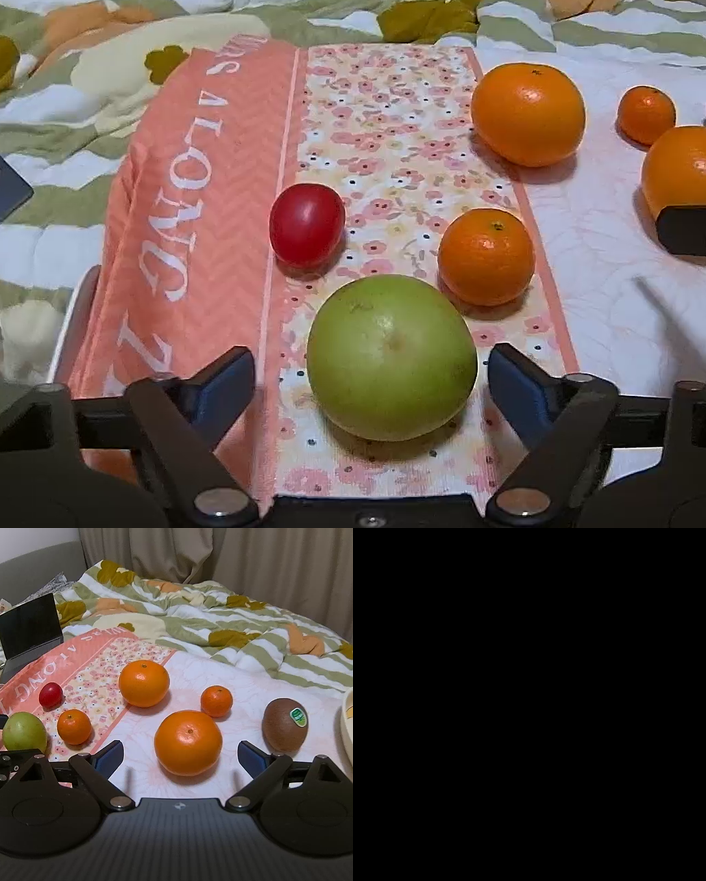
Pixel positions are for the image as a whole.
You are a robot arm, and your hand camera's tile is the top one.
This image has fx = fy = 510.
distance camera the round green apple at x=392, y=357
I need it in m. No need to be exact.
0.13
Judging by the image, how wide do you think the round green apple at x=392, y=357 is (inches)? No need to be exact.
2
